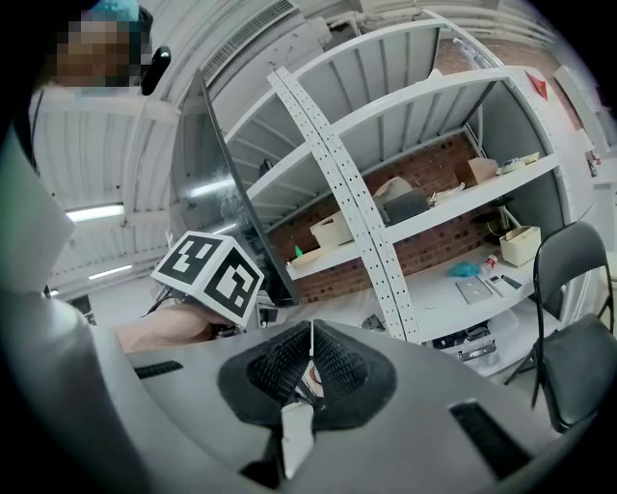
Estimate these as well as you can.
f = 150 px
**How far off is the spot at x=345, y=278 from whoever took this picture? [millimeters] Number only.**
1288

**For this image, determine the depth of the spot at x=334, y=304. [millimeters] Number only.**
1197

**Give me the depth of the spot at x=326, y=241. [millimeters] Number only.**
817

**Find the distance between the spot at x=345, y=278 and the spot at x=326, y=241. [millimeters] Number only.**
606

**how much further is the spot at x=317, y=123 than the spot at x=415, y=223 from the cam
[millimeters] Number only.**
68

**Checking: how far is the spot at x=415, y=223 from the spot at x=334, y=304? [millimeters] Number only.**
962

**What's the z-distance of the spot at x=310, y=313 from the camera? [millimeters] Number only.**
1213

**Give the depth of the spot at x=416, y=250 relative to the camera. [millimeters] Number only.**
1022

